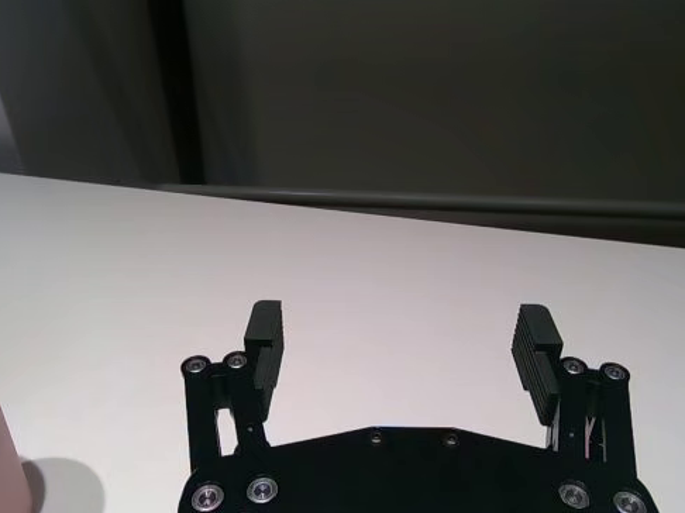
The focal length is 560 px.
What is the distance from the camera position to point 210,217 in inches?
18.67

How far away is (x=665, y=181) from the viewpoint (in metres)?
0.891

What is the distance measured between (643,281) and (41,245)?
0.449m

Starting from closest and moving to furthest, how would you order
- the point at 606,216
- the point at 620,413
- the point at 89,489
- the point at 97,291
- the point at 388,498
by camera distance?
the point at 388,498
the point at 620,413
the point at 89,489
the point at 97,291
the point at 606,216

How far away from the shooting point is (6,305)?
1.232ft

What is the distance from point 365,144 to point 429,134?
0.353ft

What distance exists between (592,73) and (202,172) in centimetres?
68.9

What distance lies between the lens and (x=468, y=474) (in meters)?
0.108

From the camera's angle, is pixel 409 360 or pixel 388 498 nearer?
pixel 388 498

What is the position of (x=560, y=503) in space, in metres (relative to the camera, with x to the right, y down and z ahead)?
(0.041, 0.046, 0.102)

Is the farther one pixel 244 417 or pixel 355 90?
pixel 355 90

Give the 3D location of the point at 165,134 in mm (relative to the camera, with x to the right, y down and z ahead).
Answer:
(-309, -213, 977)

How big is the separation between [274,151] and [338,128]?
0.406ft

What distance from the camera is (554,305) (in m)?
0.356

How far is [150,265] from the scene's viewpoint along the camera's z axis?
41.3 cm

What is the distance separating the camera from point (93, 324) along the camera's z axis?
1.164ft

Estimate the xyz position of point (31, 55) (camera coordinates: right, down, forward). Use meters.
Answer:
(-0.351, -0.227, 0.633)

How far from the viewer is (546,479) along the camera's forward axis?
10.6 centimetres

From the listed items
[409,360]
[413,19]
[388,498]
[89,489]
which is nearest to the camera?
[388,498]

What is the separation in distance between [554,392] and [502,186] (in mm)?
851

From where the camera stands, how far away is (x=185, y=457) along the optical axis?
0.265 meters

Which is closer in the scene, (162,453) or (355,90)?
(162,453)

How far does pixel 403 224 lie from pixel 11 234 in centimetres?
31.9
